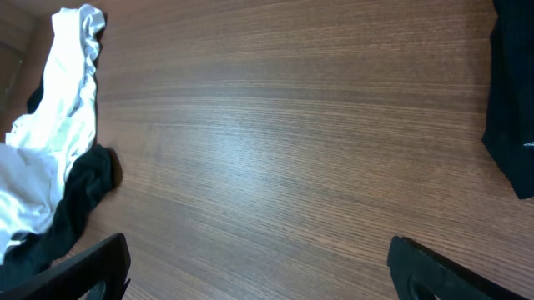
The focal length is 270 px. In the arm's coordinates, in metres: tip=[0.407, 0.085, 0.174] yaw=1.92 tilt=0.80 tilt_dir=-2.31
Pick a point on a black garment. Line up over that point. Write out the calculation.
Black garment: pixel (509, 133)
Spot straight below the gripper: (350, 232)
Gap right in the picture ≈ 0.124 m
Gap up in the picture ≈ 0.073 m
Picture right, in the arm's axes = (cos(yaw), sin(yaw)) = (cos(1.92), sin(1.92)) = (-0.342, 0.940)
Picture up, in the arm's axes = (-sin(yaw), cos(yaw)) = (-0.940, -0.342)
Move = gap right × picture right + gap up × picture up = 0.124 × (-0.342, 0.940) + 0.073 × (-0.940, -0.342) = (-0.111, 0.092) m
New position = tip + move = (0.407, 0.085) + (-0.111, 0.092) = (0.296, 0.177) m
Distance to move = √((-0.111)² + 0.092²) = 0.144 m
Lined up to begin with (within 0.02 m)? 0.144 ≥ 0.02, so no
